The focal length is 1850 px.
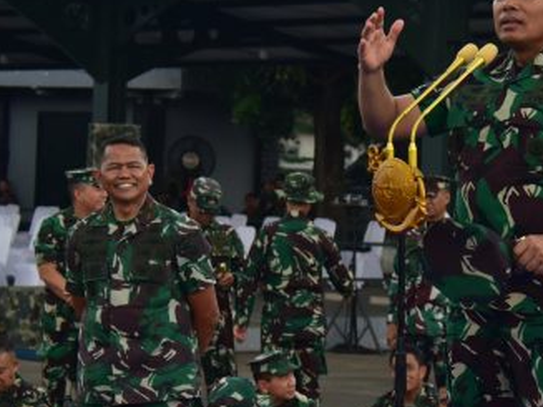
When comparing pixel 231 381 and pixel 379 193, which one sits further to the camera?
pixel 231 381

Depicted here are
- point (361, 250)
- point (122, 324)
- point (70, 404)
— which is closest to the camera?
point (122, 324)

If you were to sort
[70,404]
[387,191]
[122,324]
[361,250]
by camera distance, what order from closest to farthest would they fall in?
[387,191]
[122,324]
[70,404]
[361,250]

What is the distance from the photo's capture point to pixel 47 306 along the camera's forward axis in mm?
10581

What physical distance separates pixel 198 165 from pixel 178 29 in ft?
44.3

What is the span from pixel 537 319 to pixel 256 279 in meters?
7.30

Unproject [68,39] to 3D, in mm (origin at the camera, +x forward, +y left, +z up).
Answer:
(23023, 2521, 2046)

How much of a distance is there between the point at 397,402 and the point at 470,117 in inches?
32.0

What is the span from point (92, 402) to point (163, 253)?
2.24 ft

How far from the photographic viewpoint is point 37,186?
41829 mm

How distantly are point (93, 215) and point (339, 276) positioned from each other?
448cm

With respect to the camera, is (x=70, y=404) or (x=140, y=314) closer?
(x=140, y=314)

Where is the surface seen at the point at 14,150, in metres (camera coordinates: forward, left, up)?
(42.03, 5.84, 1.21)

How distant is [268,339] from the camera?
39.4 feet

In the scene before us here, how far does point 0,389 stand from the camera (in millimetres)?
10124

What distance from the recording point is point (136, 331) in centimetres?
765

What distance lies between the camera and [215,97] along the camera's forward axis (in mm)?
39719

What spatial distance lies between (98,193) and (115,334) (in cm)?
263

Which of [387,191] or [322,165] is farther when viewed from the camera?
[322,165]

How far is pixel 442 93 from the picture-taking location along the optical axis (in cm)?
507

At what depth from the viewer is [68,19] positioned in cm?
2291

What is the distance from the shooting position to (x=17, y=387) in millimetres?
10185

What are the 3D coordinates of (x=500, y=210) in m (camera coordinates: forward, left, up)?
(5.00, -0.62, -0.02)
